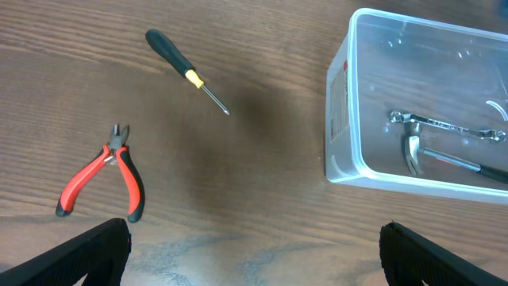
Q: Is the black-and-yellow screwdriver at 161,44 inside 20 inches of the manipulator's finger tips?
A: Yep.
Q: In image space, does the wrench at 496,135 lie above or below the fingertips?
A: Above.
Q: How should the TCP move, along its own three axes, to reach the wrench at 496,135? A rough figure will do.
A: Right by 14 inches, down by 3 inches and forward by 10 inches.
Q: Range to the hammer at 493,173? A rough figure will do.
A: About 14 inches.
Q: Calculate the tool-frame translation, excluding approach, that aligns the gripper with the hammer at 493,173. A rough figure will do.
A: Right by 13 inches and down by 5 inches.
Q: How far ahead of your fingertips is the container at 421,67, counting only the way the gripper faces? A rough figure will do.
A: About 12 inches.
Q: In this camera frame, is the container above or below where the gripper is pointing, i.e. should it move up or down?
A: Up.
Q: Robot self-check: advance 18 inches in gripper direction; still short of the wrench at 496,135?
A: Nope.
